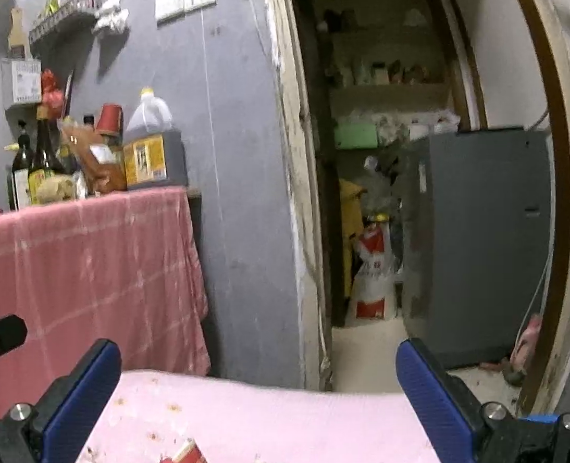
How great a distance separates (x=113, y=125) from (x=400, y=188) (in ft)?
3.865

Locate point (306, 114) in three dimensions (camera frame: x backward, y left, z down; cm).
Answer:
(-67.9, -5.1, -25.9)

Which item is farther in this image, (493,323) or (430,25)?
(430,25)

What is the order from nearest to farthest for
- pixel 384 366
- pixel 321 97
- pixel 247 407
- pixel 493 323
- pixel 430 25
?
1. pixel 247 407
2. pixel 493 323
3. pixel 384 366
4. pixel 321 97
5. pixel 430 25

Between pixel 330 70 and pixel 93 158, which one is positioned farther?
pixel 330 70

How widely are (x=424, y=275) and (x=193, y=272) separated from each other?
32.67 inches

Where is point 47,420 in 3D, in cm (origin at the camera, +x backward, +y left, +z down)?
(-5.3, 5.8, 4.7)

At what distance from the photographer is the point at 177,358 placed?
56.3 centimetres

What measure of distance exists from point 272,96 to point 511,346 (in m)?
1.177

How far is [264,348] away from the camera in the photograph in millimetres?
748

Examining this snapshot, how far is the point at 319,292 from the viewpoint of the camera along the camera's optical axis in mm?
719

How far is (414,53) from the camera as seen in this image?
1.653m

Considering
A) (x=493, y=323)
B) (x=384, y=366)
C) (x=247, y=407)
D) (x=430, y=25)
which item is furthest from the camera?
(x=430, y=25)

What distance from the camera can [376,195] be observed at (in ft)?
5.298

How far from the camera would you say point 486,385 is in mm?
891

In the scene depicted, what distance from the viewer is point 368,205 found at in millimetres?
1636

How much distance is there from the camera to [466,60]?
143.9 centimetres

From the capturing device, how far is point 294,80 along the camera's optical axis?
637 mm

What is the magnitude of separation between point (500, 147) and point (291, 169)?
74.2 cm

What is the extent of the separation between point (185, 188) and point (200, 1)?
48.4 centimetres

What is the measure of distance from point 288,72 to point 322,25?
1.494 m

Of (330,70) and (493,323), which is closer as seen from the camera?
(493,323)

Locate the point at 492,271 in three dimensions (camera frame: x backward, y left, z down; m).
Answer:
(-0.921, -0.710, 0.122)
